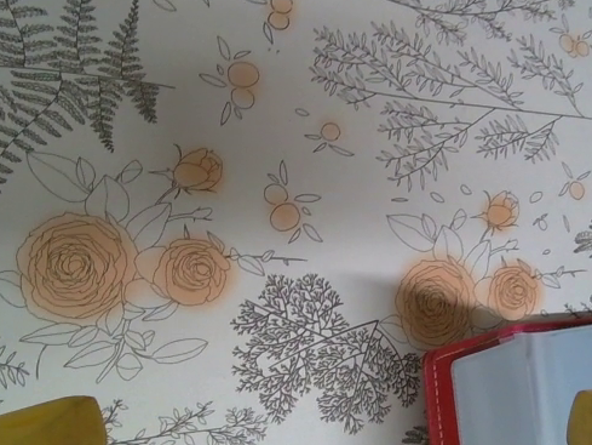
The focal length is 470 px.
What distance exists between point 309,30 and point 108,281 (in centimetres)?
13.3

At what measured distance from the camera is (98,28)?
189mm

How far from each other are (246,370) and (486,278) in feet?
0.383

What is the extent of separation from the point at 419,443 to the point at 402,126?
0.461ft

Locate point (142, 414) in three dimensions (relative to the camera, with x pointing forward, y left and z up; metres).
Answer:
(0.177, 0.057, -0.072)

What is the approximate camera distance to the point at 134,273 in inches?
7.17

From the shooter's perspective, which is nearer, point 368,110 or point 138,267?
point 138,267

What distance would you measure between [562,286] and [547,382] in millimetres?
49

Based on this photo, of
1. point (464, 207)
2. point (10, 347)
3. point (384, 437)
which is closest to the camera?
point (10, 347)

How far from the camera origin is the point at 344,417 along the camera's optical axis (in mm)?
193

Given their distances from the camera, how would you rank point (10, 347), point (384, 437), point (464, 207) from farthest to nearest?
1. point (464, 207)
2. point (384, 437)
3. point (10, 347)

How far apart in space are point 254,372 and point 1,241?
0.341 feet

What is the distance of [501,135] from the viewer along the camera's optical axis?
224mm

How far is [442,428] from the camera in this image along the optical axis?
0.163m

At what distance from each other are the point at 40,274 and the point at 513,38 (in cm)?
23.7

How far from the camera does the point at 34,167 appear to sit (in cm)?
17.9

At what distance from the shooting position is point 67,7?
0.188m

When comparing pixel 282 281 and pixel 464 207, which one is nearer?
pixel 282 281

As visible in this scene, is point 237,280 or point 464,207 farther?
point 464,207

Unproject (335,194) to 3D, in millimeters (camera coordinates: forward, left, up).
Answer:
(203, -17, 12)

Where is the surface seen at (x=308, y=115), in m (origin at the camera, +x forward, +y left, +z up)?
(0.204, -0.005, 0.045)

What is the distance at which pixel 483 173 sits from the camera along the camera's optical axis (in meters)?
0.220

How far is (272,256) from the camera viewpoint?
7.64 inches
